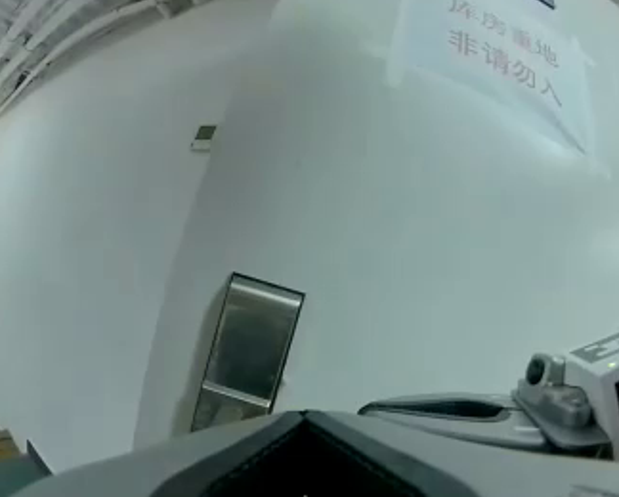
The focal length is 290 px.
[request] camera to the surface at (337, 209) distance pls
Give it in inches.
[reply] Roughly 10.8 in.
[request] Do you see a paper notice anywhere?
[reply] Yep.
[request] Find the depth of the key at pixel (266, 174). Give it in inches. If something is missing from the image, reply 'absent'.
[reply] absent
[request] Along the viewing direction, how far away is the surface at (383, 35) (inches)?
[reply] Roughly 12.1 in.
